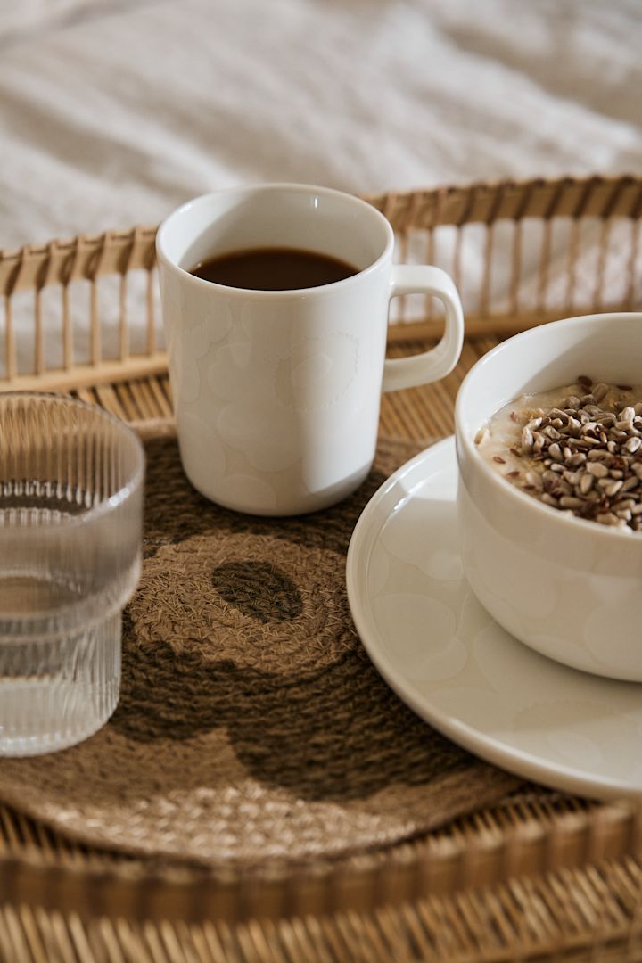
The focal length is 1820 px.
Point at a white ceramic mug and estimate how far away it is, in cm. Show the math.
Pixel: (287, 346)
Edge pixels: (275, 514), (299, 184)
Apparent size = √((299 - 275)² + (514 - 184)²) = 331 px
Real size ≈ 10.9 cm
Distance from the camera = focal length · real size / apparent size = 1820 · 10.9 / 331 = 59.9 cm
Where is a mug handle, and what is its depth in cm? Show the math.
Pixel: (448, 340)
Edge pixels: (421, 383), (432, 267)
Apparent size = √((432 - 421)² + (383 - 267)²) = 117 px
Real size ≈ 4.0 cm
Distance from the camera = focal length · real size / apparent size = 1820 · 4.0 / 117 = 62.2 cm
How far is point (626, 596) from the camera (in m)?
0.518
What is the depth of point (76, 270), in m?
0.679
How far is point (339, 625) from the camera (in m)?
0.576
